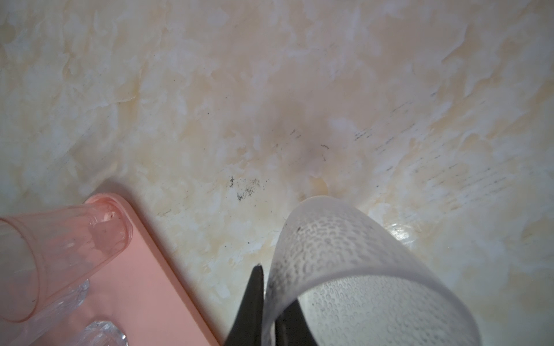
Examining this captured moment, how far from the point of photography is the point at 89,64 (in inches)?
8.27

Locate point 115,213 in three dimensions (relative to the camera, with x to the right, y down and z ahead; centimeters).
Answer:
(-16.1, 4.8, 20.3)

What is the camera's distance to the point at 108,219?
0.620 feet

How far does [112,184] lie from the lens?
21.5cm

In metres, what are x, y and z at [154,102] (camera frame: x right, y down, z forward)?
(-0.116, -0.058, 0.195)

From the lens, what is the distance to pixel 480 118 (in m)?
0.137

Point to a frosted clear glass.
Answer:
(345,270)

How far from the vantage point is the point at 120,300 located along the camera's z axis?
0.220 meters

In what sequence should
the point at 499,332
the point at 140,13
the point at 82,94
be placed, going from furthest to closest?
the point at 82,94, the point at 140,13, the point at 499,332

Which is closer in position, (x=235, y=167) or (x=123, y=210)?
(x=235, y=167)

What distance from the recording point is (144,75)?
0.196 meters

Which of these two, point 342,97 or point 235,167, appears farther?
point 235,167

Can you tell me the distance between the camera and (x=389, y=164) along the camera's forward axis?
0.152m

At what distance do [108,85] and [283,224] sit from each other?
0.226m

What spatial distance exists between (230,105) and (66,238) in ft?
0.543

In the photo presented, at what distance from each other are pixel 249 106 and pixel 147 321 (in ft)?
0.802

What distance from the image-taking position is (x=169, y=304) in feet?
0.670

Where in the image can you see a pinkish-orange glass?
(60, 245)

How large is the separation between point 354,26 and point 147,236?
0.854 ft
